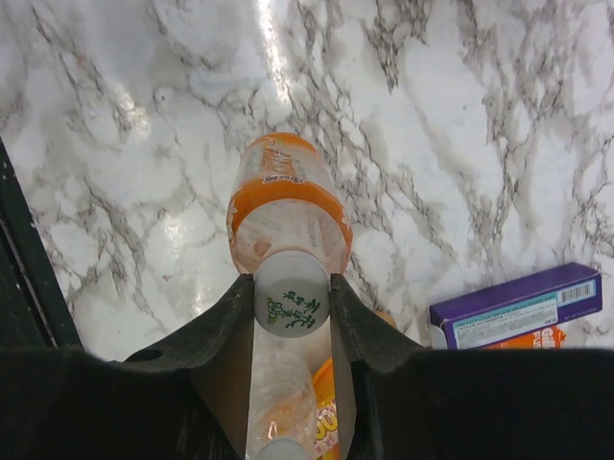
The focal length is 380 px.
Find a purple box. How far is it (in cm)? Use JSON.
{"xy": [554, 296], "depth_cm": 41.3}
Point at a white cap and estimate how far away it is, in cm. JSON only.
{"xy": [289, 320], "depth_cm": 9.6}
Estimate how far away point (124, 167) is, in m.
0.368
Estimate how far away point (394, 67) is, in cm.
37.4
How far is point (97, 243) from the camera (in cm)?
38.2
